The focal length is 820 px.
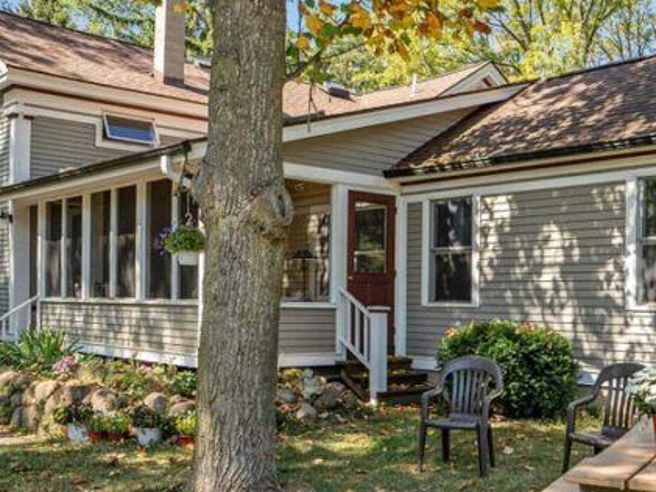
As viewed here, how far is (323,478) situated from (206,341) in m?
1.55

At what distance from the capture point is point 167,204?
1162 centimetres

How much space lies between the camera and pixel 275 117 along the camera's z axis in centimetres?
529

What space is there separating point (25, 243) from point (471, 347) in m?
9.30

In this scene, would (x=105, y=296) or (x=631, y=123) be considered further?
(x=105, y=296)

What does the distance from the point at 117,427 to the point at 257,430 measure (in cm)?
294

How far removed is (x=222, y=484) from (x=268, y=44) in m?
2.76

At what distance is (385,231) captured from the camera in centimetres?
1128

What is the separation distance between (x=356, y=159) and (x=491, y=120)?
7.45 ft

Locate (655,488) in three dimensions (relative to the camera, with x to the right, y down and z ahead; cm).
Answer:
(124, 92, 296)

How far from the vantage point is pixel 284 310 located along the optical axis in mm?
10001

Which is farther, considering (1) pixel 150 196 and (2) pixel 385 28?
(1) pixel 150 196

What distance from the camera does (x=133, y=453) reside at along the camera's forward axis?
7.05m

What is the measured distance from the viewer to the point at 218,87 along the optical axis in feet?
17.4

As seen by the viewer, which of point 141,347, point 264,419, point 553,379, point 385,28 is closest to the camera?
point 264,419

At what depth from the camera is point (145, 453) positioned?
7044 mm

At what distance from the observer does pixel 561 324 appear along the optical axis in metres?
9.43

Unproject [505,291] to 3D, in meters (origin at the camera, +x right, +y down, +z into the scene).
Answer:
(2.22, 0.57, 10.08)

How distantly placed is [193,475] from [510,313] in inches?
227

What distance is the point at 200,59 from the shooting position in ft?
61.7

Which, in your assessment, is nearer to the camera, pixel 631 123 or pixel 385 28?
pixel 385 28

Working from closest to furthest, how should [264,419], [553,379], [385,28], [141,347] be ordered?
[264,419] < [385,28] < [553,379] < [141,347]

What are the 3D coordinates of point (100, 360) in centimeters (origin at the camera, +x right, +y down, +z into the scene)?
(-310, 158, 1157)
